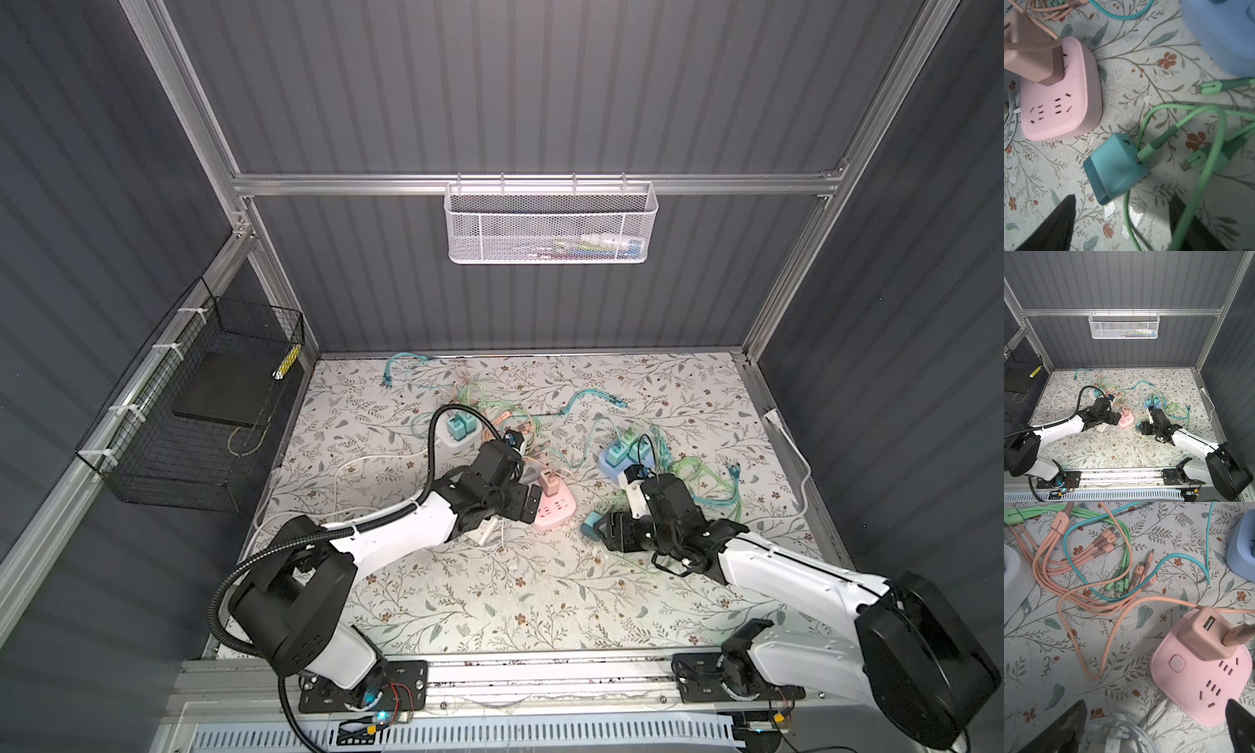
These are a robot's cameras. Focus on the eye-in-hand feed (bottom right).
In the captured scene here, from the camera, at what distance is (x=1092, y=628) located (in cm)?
18.9

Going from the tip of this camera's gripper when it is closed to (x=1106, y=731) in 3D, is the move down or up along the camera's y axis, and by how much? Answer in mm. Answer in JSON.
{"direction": "down", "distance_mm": 54}

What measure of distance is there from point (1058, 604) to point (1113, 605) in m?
0.067

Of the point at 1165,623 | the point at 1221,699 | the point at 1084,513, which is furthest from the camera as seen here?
the point at 1084,513

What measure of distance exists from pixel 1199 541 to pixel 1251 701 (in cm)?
22.8

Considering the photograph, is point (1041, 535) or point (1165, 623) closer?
point (1165, 623)

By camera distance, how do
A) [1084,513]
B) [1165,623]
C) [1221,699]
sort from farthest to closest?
[1084,513], [1165,623], [1221,699]

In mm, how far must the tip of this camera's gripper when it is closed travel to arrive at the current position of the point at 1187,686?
62

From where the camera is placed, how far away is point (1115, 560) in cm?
20.9

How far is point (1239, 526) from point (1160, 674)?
23.0cm

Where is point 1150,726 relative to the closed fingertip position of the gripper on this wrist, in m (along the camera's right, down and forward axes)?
(0.006, 0.047, 0.055)

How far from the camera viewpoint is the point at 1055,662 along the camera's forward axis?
0.599 feet

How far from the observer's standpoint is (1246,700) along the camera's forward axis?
0.155 metres

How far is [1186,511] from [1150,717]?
0.969 ft

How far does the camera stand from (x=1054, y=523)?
0.195 meters

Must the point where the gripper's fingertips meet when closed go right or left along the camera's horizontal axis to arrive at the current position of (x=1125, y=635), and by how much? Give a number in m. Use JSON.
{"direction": "left", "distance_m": 0.020}

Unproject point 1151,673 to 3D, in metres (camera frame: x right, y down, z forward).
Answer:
(0.024, 0.044, 0.144)

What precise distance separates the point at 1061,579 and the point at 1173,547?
16.5 centimetres

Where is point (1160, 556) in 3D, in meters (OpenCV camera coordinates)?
(0.047, -0.100, 0.207)

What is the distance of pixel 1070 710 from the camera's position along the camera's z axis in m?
0.090

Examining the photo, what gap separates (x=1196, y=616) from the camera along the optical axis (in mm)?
106

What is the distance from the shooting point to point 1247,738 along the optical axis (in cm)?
6.2

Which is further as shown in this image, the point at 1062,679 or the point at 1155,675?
the point at 1062,679

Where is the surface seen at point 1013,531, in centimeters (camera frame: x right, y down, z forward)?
(-14.7, -11.7, 21.5)

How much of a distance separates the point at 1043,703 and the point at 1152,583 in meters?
0.185

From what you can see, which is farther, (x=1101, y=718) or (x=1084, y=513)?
(x=1084, y=513)

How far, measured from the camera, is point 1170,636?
14.9cm
